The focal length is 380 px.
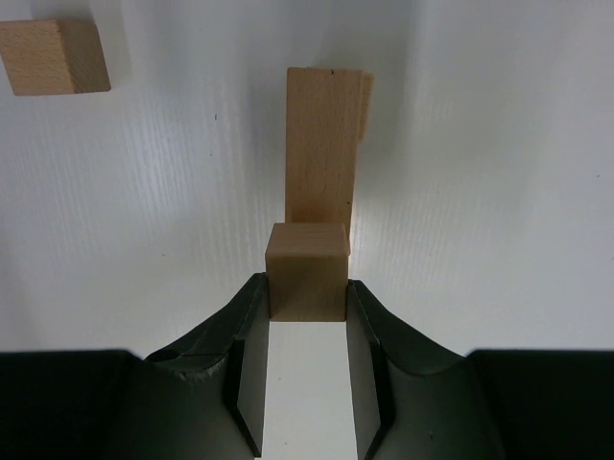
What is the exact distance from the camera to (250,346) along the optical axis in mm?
95

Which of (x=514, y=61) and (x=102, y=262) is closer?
(x=514, y=61)

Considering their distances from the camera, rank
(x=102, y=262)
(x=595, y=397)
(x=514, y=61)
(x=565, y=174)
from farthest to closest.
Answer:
(x=102, y=262) → (x=565, y=174) → (x=514, y=61) → (x=595, y=397)

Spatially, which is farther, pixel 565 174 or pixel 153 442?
pixel 565 174

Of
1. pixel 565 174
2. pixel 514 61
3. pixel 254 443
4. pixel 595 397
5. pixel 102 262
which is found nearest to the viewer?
pixel 595 397

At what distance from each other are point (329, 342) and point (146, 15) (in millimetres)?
212

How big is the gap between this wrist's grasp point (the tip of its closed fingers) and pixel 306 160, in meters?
0.05

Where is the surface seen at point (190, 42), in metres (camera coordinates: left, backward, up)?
(0.060, -0.183, 0.094)

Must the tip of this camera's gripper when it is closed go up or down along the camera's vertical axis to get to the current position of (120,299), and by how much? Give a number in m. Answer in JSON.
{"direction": "down", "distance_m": 0.021}

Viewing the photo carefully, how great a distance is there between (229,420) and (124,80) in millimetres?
184

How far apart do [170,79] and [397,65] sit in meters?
0.11

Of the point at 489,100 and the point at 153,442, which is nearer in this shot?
the point at 153,442

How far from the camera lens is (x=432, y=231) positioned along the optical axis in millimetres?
216

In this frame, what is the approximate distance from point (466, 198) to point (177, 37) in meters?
0.17

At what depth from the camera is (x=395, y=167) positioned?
202mm

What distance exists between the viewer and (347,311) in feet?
0.45

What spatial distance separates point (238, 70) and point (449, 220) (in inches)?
5.44

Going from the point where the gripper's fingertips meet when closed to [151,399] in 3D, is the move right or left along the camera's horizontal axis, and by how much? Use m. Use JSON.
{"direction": "left", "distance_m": 0.016}

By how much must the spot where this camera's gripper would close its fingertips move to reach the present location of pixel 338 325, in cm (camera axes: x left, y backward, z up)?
(-1.8, -9.7, -3.8)

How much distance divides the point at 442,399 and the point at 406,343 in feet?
0.13

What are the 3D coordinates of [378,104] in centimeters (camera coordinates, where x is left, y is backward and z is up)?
(-3.2, -19.0, 6.5)

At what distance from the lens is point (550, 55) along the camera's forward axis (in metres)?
0.18

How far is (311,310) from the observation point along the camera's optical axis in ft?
0.47

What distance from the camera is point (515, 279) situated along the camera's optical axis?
22.5 centimetres

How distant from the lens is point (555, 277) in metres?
0.22

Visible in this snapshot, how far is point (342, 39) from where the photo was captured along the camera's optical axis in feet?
0.59

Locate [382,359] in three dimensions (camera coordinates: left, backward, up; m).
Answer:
(-0.013, -0.074, -0.025)
